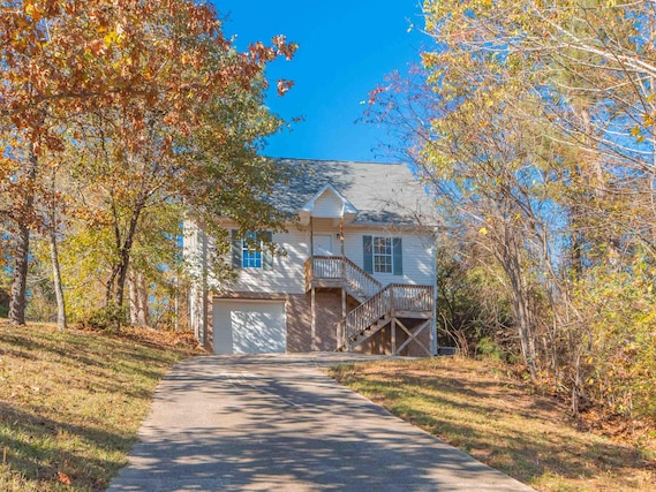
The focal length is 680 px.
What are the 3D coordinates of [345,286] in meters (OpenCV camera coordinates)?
(0.61, 1.43, 24.17)

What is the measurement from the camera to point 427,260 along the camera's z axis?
2617 cm

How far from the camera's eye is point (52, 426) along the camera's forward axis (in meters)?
8.32

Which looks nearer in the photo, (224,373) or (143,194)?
(224,373)

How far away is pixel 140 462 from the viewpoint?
757cm

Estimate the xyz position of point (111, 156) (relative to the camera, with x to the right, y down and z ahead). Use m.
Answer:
(-5.80, -2.41, 18.39)

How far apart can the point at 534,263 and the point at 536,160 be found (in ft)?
6.85

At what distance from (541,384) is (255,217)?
916 centimetres

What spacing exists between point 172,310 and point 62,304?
1298 cm

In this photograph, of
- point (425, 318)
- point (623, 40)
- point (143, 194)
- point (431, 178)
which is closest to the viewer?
point (623, 40)

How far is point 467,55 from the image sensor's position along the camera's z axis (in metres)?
11.6

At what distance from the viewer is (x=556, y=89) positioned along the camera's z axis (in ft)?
35.8

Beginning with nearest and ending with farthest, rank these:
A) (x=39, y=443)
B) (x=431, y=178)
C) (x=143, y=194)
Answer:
(x=39, y=443) → (x=431, y=178) → (x=143, y=194)

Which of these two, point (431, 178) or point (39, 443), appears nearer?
point (39, 443)

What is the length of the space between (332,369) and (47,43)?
1019 centimetres

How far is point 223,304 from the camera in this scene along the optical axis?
25.1 metres

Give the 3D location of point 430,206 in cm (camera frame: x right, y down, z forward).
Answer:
(276, -105, 1837)

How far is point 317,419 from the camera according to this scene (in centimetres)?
1045

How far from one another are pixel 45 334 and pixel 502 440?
11.5 metres

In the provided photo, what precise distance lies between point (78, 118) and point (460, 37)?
944 cm

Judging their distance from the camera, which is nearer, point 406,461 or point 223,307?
point 406,461

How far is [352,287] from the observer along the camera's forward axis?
2444cm

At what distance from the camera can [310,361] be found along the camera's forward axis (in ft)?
62.6
